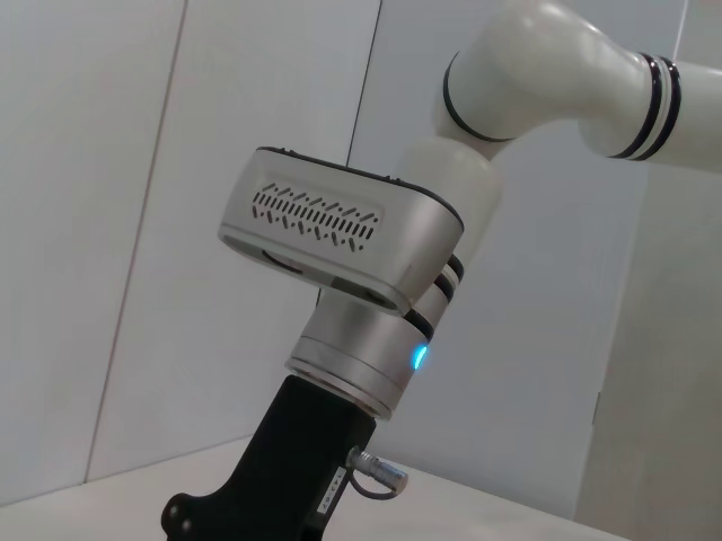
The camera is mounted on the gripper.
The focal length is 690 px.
**The point at [712, 30] is how far from the camera?**
1.44 m

**the point at [702, 50] or the point at [605, 253] nearer to camera**
the point at [605, 253]

**What is the depth value of the point at [713, 227]?**
1.46 m

**What depth does the camera see the point at [432, 390] at?**
0.91 m

**How much distance separates the camera from the point at [650, 377]?**
1.48 m

